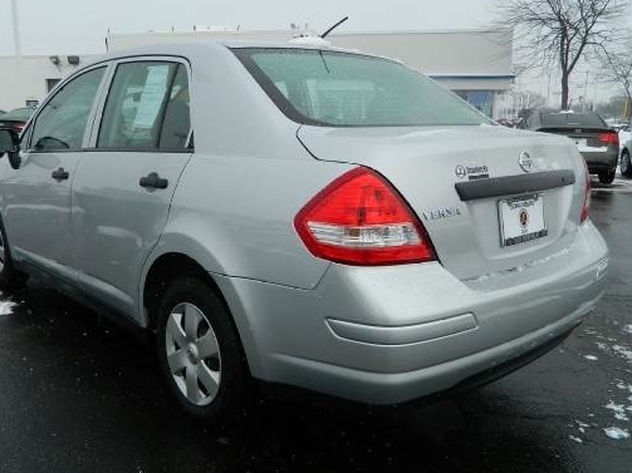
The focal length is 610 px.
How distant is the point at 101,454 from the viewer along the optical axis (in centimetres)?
240

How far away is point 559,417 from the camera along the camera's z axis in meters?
2.80

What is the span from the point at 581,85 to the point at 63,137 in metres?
56.1

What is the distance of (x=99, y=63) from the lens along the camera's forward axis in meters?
3.35

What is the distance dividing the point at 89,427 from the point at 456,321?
1659 millimetres

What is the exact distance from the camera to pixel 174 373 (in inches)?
106

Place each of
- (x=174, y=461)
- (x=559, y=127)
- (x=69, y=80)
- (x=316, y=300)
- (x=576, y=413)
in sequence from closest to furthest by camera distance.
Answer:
(x=316, y=300), (x=174, y=461), (x=576, y=413), (x=69, y=80), (x=559, y=127)

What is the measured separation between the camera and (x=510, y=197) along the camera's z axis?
2290 mm

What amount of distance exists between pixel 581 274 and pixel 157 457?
1859mm

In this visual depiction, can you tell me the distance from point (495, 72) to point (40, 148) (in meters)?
27.3

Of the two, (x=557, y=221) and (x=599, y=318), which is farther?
(x=599, y=318)

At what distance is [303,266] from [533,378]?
1799 mm

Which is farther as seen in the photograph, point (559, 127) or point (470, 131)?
point (559, 127)

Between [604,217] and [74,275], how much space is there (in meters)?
7.27

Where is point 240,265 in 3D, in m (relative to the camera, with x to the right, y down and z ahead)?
(-0.27, 0.10, 2.17)

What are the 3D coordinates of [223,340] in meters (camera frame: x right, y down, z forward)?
(-0.36, 0.40, 2.31)

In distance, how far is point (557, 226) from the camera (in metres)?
2.57

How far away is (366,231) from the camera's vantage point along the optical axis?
1.94m

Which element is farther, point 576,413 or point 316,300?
point 576,413

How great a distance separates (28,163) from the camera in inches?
149

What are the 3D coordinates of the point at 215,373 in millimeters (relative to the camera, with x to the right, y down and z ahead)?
(-410, 557, 2463)

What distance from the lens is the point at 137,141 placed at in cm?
287

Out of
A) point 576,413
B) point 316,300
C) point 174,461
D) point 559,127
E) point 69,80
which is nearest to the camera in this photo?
point 316,300
